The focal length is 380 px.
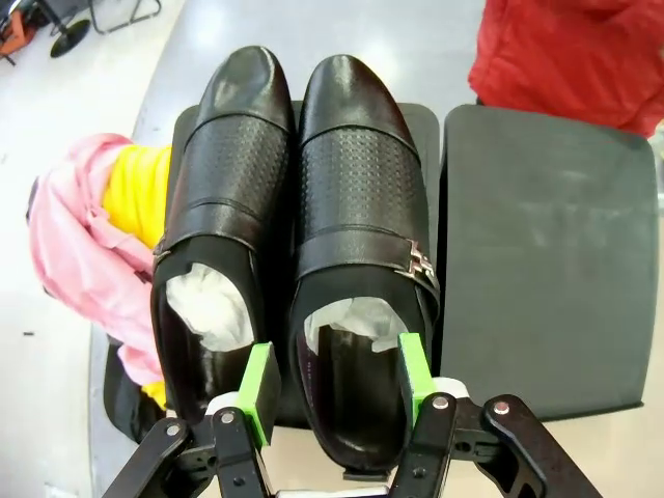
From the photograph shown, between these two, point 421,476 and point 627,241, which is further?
point 627,241

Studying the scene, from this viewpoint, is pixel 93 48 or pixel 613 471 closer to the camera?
pixel 613 471

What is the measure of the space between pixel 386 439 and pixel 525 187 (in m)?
0.212

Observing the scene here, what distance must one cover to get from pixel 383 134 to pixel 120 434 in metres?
1.548

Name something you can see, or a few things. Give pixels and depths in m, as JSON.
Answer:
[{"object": "buckled shoe", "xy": [358, 208], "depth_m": 0.201}]

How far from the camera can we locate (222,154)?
0.217 meters

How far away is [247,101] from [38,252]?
0.625 m

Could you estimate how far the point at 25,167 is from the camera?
5.304 feet

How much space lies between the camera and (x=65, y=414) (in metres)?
1.262

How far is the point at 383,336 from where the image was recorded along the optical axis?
18.5 centimetres

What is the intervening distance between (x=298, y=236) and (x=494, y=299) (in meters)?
0.157

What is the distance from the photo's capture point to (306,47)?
1582 millimetres

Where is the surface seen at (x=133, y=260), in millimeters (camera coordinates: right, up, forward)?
(-352, -11, 604)

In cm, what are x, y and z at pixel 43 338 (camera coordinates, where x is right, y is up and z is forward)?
(-135.5, -39.4, 136.3)

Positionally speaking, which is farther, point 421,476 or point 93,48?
point 93,48

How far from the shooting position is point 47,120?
1681 mm

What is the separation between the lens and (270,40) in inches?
63.69

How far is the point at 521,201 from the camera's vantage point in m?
0.267
